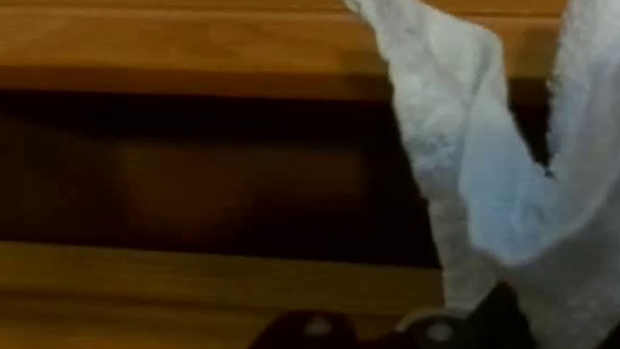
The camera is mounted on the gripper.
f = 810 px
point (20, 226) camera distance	39.1 centimeters.
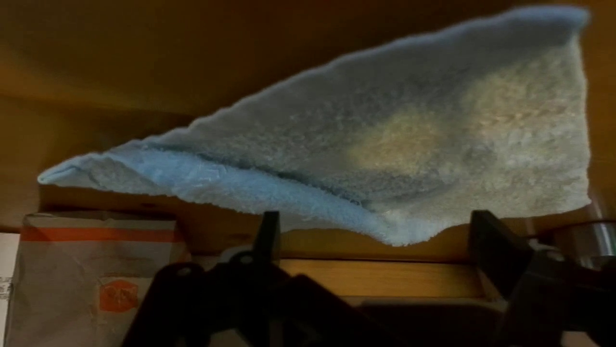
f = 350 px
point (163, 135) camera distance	14.2 centimeters.
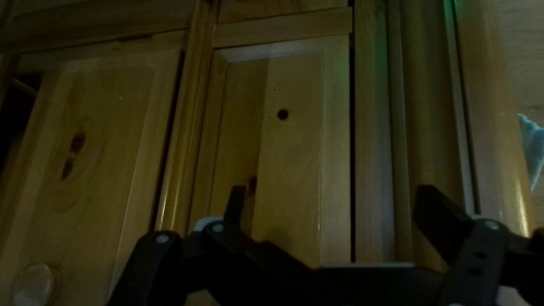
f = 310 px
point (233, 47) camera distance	35.0 centimeters.
